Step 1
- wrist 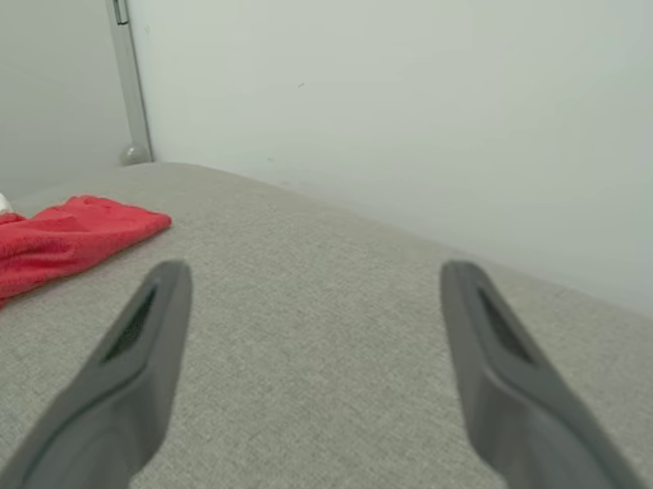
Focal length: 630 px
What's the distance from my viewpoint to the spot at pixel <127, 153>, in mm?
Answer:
About 997 mm.
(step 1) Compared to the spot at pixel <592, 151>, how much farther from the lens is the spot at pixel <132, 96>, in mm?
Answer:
About 423 mm.
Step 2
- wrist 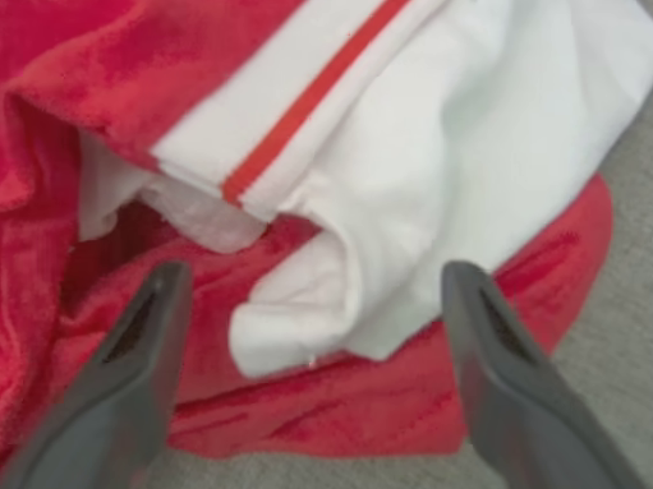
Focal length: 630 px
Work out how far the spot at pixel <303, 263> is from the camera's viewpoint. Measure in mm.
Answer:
About 112 mm.
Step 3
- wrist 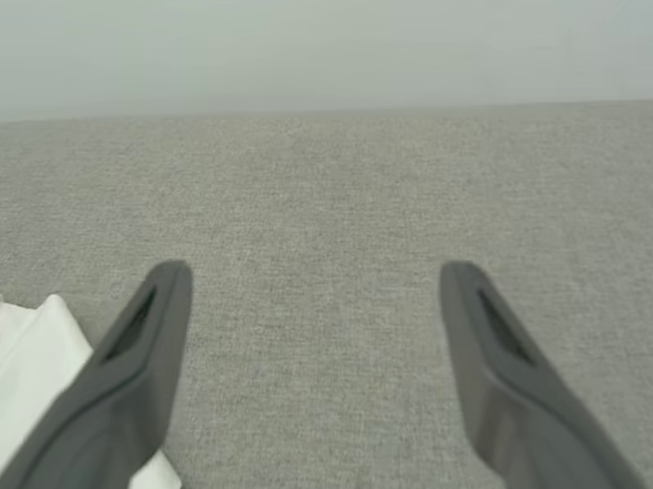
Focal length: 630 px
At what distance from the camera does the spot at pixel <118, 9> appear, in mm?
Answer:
About 588 mm.
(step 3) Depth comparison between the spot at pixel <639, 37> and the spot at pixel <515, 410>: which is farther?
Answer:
The spot at pixel <639, 37>.
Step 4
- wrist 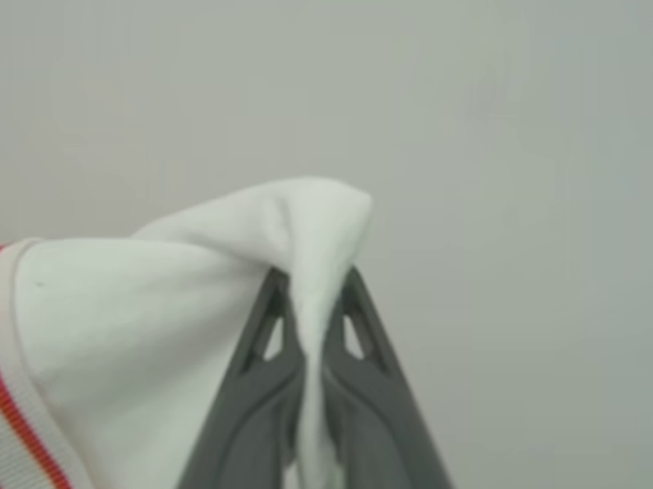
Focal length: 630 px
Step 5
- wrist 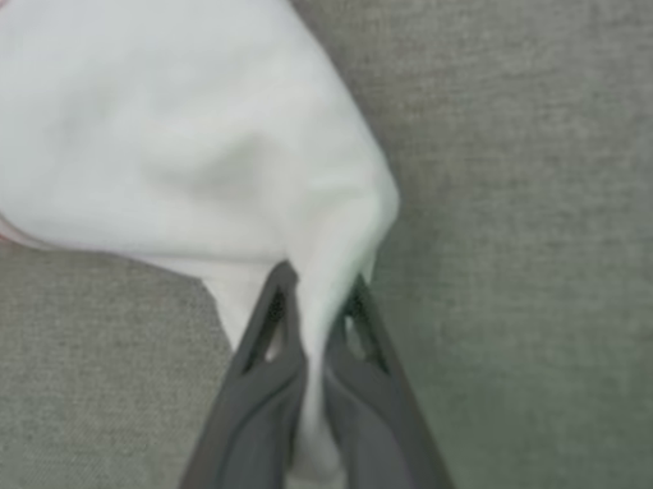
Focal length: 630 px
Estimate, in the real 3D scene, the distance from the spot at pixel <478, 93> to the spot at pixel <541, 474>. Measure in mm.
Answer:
About 71 mm.
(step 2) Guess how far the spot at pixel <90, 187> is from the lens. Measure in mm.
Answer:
About 111 mm.
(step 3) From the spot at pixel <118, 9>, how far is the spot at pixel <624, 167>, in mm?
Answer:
About 471 mm.
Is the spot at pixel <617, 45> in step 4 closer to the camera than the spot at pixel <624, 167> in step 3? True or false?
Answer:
True.
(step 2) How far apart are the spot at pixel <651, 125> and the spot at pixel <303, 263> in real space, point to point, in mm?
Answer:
About 108 mm.
